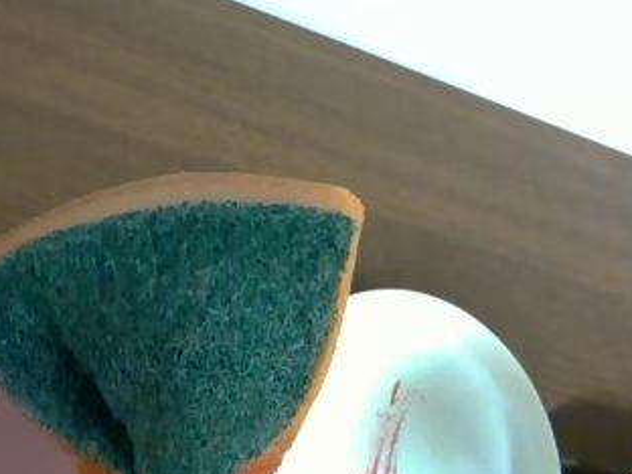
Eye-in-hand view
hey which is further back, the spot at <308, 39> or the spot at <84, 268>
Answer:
spot at <308, 39>
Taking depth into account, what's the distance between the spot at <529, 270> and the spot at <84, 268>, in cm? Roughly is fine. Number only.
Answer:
46
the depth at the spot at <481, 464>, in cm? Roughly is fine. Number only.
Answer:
39
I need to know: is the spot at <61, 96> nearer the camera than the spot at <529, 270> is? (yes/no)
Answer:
yes
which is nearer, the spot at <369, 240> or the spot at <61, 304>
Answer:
spot at <61, 304>
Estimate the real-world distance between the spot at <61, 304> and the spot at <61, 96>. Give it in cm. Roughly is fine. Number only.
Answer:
35
